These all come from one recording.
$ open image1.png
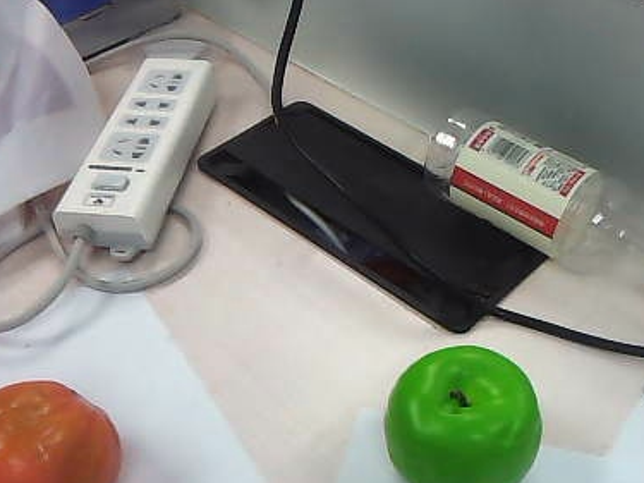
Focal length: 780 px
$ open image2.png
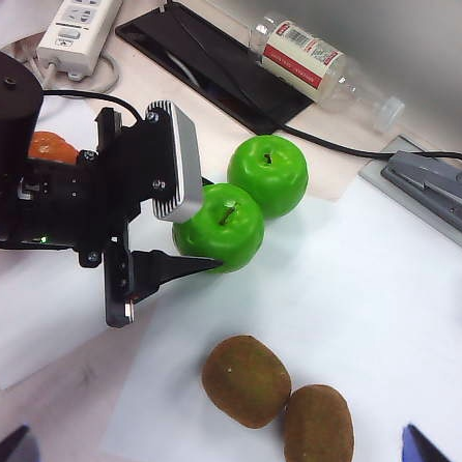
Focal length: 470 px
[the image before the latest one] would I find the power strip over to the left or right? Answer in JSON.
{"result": "left"}
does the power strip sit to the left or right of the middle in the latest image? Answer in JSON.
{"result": "left"}
